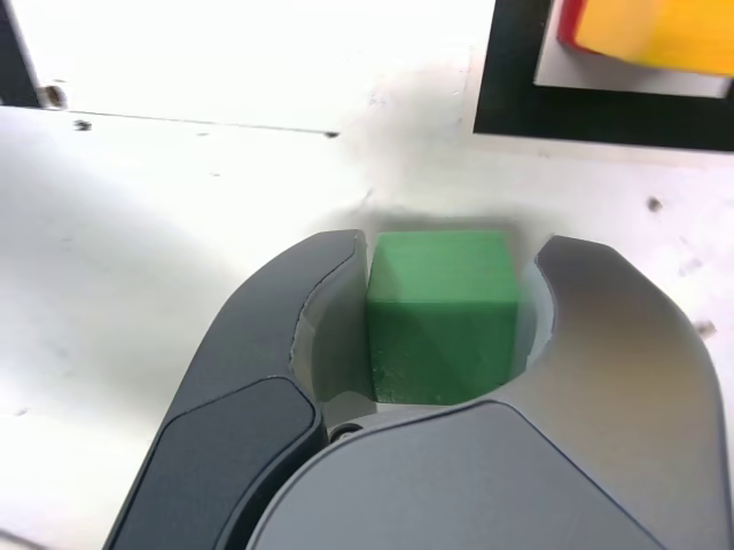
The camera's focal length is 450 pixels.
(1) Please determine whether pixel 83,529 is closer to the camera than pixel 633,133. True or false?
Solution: false
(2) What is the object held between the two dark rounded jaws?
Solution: It is a plain green block shaped like a cube.
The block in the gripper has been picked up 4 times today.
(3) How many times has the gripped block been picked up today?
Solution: 4 times
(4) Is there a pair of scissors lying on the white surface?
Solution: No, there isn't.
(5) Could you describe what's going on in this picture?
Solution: A grey gripper is holding a green block over or on a scuffed white surface with dark specks. In the upper right corner, a yellow-orange and red object sits within a black-bordered white area, and another dark patch shows at the upper left.
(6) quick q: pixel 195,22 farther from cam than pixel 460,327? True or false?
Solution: true
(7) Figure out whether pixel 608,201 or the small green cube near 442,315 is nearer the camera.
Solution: small green cube near 442,315
